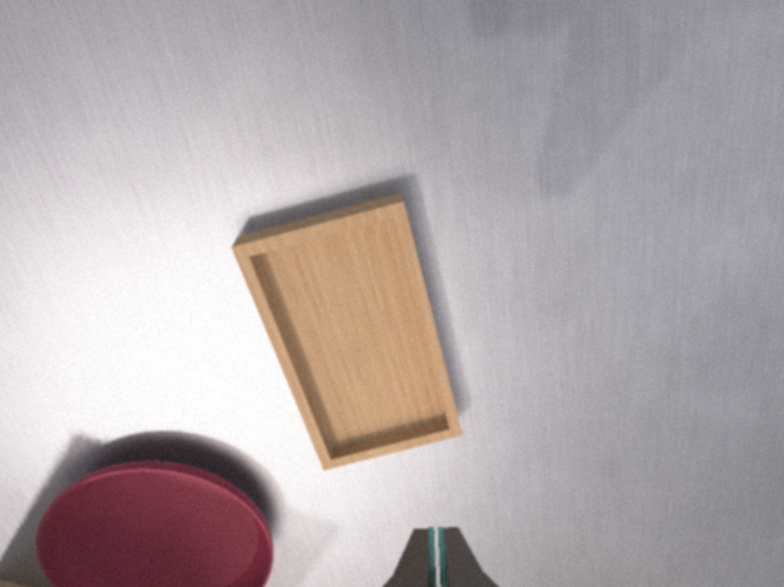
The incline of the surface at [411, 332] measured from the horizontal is 0 deg.
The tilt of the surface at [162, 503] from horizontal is 0 deg.
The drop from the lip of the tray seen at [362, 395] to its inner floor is 0.009 metres.
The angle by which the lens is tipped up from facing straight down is 23 deg.
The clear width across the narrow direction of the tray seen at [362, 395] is 0.060 metres.
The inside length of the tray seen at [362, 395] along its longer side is 0.108 metres.
